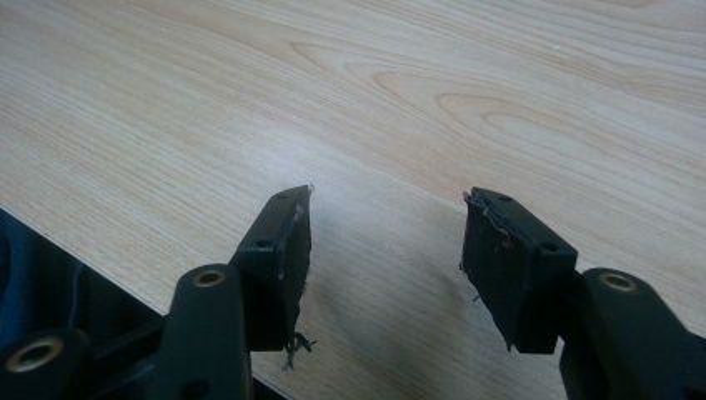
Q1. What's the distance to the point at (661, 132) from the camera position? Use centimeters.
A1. Roughly 14.8 cm from the viewpoint.

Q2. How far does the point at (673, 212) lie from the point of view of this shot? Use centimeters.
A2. 12.8 cm, roughly.

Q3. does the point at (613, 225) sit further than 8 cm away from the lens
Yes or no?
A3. yes

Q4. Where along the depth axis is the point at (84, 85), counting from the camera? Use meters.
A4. Maybe 0.162 m.

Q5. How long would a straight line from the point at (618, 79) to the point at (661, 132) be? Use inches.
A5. It's about 1.3 in.

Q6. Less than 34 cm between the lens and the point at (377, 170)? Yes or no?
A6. yes

